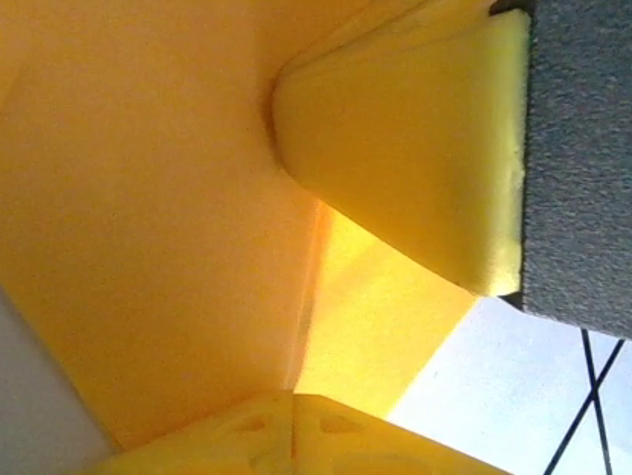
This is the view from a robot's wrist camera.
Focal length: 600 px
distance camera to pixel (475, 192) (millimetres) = 68
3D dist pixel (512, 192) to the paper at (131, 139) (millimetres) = 46
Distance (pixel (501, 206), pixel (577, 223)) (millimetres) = 9
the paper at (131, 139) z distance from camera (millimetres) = 75
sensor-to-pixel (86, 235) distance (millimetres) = 73
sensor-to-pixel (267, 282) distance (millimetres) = 95
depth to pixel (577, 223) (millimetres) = 68
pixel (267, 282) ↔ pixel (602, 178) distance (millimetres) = 50
